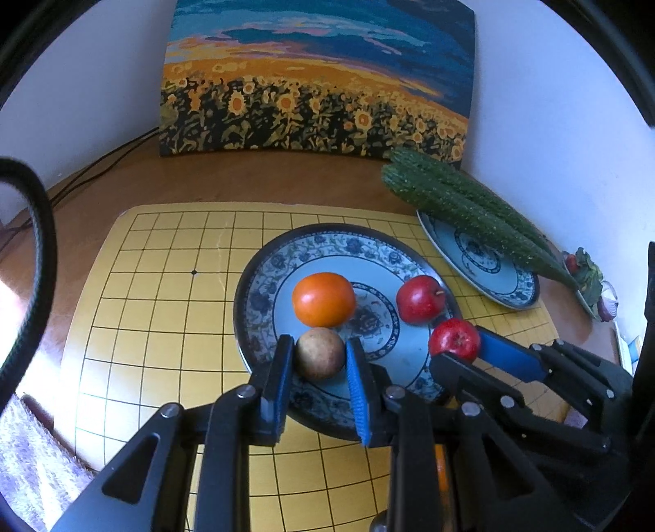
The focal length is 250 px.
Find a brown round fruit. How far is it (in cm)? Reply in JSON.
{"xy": [319, 348], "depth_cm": 11.1}
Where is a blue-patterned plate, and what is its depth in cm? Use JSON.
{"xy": [371, 259], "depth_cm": 18.7}
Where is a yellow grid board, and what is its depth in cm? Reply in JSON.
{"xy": [144, 329], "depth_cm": 12.3}
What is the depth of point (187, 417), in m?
0.067
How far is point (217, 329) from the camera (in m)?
0.135
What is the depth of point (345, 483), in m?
0.094
